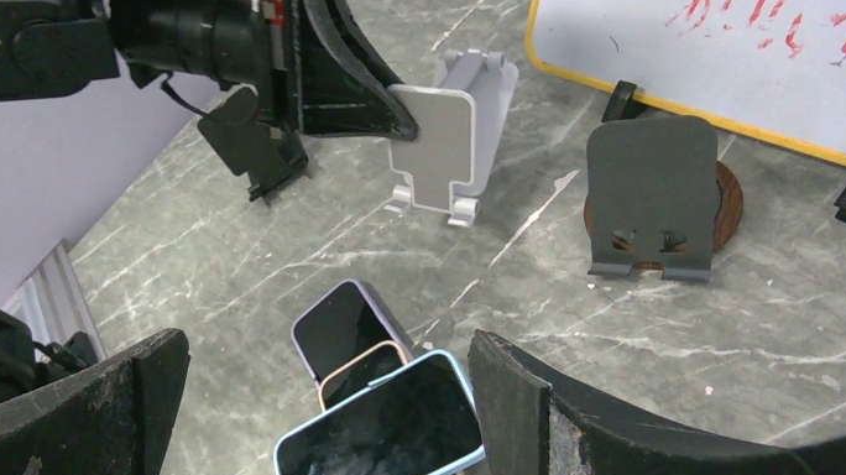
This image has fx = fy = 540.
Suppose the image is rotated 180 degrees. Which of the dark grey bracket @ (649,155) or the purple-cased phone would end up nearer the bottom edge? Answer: the dark grey bracket
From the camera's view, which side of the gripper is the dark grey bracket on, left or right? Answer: right
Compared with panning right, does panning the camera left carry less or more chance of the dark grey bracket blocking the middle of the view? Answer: less
